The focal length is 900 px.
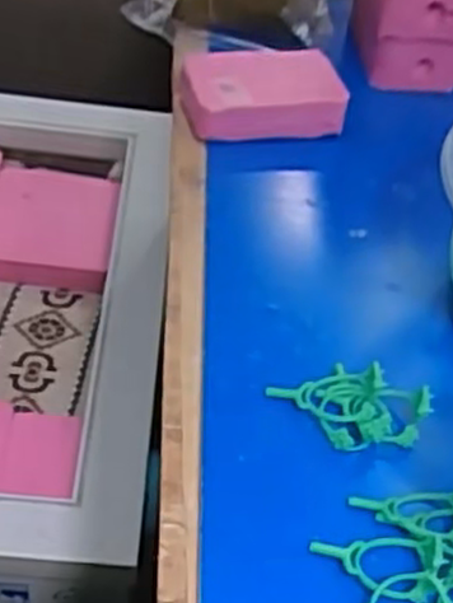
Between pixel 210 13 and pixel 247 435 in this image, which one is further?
pixel 210 13

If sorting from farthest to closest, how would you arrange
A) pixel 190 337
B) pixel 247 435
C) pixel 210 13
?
pixel 210 13 > pixel 190 337 > pixel 247 435

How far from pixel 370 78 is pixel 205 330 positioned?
20.2 centimetres

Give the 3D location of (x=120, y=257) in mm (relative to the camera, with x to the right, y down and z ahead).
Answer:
(-71, -28, 620)

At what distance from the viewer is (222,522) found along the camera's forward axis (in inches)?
11.18

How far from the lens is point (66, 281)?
2.088 feet

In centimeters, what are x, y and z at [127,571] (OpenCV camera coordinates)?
(-5.1, 13.7, 44.5)

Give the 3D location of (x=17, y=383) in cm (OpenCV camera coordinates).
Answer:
(-13.4, 5.3, 57.5)

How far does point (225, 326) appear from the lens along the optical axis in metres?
0.35

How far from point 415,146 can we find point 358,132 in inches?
1.13

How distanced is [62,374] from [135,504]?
0.481ft

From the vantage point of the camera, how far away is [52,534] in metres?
0.45

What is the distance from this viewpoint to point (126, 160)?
27.69 inches

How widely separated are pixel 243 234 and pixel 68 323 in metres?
0.26

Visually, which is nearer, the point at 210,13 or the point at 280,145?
the point at 280,145

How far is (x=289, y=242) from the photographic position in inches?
15.24

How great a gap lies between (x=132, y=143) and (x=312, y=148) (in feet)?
0.95

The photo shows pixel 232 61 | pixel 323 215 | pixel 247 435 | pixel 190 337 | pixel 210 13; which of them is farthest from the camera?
pixel 210 13

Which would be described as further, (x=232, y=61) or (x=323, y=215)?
(x=232, y=61)

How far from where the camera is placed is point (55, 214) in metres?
0.70

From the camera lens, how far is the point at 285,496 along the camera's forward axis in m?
0.29

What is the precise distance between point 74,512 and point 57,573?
0.108 ft

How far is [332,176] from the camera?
0.43 metres
